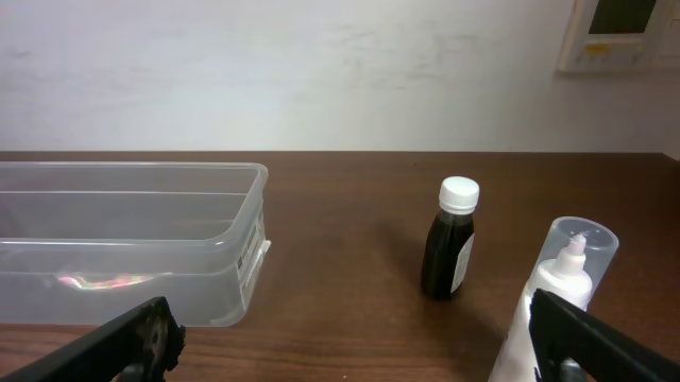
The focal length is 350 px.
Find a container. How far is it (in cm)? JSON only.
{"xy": [133, 231], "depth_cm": 39.1}
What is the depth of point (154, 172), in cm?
35.5
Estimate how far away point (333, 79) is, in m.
0.57
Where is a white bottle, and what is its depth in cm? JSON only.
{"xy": [560, 277], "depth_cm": 17.3}
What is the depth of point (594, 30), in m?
0.51
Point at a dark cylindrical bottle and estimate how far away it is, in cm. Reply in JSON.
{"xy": [452, 229], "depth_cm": 28.6}
